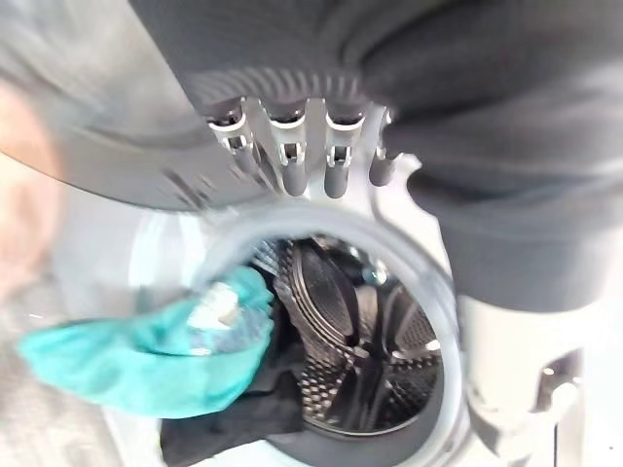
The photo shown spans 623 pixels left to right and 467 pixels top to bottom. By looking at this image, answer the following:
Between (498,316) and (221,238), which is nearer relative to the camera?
(498,316)

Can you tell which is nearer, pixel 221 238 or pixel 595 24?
pixel 595 24

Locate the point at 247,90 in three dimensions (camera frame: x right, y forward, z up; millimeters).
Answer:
(-19, 82, 43)

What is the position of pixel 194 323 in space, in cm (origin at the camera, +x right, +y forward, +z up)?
(-13.5, 33.2, -7.8)

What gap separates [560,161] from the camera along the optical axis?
51 mm

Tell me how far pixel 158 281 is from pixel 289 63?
0.381 m

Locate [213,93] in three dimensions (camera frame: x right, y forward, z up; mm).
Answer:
(-29, 85, 44)

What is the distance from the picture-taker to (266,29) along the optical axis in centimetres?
6.2

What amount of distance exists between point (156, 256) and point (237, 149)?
0.298m

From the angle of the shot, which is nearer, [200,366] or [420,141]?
[420,141]

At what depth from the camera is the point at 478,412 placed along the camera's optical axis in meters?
0.099

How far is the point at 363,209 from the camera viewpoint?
28.3cm

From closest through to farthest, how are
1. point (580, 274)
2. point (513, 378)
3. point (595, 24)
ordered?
point (595, 24)
point (580, 274)
point (513, 378)

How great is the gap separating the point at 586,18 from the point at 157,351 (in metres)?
0.373

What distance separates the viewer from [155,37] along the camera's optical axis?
0.065 meters

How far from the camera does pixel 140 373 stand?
30.6cm

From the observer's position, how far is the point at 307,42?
0.065 metres

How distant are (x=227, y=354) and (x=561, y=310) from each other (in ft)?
1.099

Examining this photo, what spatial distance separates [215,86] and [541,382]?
0.391 ft

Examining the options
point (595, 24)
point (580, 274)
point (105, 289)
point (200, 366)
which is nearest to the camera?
point (595, 24)

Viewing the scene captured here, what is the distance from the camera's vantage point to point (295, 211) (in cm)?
30.8

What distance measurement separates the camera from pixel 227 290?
1.164 ft

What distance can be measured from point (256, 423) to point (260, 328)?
0.382ft
